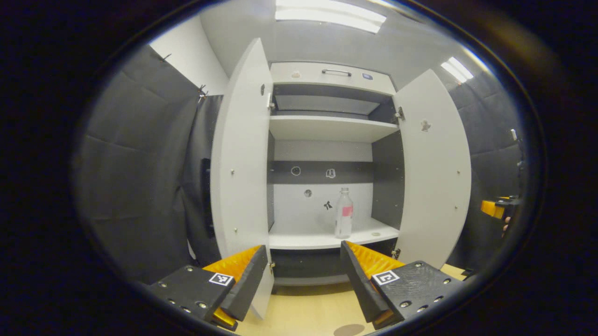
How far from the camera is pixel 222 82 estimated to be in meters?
1.664

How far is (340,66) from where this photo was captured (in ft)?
1.562

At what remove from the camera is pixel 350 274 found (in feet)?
0.302

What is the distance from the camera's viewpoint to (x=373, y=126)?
50.3cm

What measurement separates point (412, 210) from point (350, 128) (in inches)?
16.43

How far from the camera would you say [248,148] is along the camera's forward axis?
10.88 inches

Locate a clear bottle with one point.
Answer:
(343, 213)

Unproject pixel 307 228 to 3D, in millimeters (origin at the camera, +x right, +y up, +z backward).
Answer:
(40, -284, -593)

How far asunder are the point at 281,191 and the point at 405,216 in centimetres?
55.6

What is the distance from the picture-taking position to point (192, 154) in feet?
2.655

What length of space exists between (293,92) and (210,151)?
67.2cm

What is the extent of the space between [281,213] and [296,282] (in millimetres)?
383

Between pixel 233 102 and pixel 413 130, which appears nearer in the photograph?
pixel 233 102

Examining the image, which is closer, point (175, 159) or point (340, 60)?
point (175, 159)

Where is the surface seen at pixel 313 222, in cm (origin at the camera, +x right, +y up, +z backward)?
(7.2, -28.8, -67.2)

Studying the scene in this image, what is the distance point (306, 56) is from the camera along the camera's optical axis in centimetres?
154.7

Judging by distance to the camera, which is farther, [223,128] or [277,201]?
[277,201]

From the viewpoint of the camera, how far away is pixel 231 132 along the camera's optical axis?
0.198 meters

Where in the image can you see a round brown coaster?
(348, 330)
